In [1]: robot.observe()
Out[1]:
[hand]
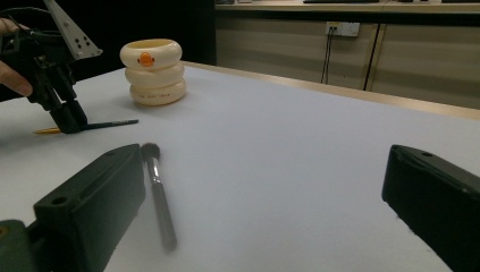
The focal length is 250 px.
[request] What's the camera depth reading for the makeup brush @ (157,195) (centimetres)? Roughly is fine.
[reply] 23 cm
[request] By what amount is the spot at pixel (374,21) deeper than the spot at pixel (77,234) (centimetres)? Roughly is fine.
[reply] 92 cm
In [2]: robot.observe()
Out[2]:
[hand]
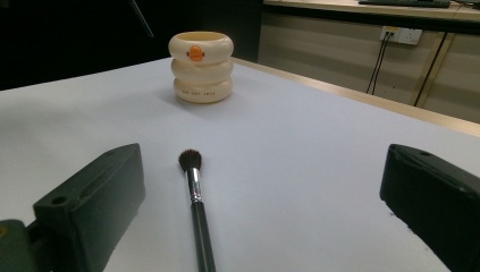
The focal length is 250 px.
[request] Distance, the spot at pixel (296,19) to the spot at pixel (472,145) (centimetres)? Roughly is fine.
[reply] 142 cm
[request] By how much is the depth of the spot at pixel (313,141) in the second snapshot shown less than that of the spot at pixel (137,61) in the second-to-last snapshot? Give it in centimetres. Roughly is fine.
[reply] 7 cm
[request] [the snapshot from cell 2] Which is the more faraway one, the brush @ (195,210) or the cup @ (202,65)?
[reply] The cup
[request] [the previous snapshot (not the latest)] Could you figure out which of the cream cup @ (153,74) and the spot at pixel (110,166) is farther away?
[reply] The cream cup @ (153,74)
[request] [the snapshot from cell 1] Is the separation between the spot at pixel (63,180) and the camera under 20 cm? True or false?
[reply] False
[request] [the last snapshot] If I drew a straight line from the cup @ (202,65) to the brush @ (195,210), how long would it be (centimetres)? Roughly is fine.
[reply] 23 cm
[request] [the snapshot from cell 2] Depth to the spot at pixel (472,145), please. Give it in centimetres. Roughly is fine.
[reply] 31 cm
